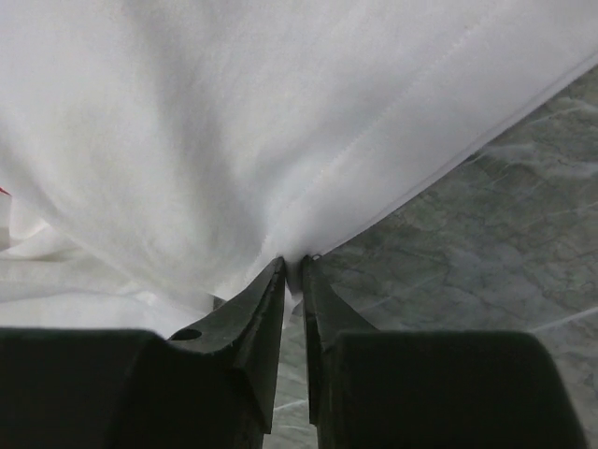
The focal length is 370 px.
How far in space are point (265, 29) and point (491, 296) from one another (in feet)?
0.411

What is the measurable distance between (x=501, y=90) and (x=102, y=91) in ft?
0.371

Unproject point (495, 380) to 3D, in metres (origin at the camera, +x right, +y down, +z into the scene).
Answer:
(0.016, 0.013, 0.031)

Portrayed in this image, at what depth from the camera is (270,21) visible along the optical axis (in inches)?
3.76

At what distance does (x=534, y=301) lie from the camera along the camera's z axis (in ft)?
0.469

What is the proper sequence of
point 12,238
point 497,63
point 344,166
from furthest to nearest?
point 12,238, point 344,166, point 497,63

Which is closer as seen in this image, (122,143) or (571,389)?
(122,143)

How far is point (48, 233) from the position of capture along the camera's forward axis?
13.7 cm

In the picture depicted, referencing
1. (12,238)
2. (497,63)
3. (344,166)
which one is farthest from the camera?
(12,238)

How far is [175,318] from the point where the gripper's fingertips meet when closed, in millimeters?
60

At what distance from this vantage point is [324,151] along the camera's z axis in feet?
0.389

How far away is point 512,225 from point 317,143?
0.250ft

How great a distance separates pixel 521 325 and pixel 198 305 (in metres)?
0.133

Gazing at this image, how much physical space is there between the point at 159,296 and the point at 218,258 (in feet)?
0.115

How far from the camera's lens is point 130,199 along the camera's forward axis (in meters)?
0.122

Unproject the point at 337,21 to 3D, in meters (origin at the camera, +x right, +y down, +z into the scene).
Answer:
(0.008, -0.052, 0.094)

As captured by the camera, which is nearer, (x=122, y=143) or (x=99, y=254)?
(x=122, y=143)

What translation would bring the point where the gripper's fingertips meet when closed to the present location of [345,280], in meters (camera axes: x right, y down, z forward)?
(0.021, 0.005, 0.001)

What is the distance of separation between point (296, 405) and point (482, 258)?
12.2 cm

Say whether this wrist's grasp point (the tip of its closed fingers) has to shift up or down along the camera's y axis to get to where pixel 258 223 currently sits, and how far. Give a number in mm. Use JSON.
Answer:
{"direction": "up", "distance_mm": 18}

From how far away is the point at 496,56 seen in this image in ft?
0.321

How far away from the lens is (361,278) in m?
0.149

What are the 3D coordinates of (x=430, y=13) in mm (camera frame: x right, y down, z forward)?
(32, -54, 94)

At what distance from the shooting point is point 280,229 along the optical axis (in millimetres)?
136

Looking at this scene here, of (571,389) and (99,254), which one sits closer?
(99,254)

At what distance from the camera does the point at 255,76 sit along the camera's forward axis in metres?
0.104

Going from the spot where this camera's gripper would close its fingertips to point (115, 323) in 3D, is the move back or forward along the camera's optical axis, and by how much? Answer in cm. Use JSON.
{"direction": "forward", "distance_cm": 1.9}
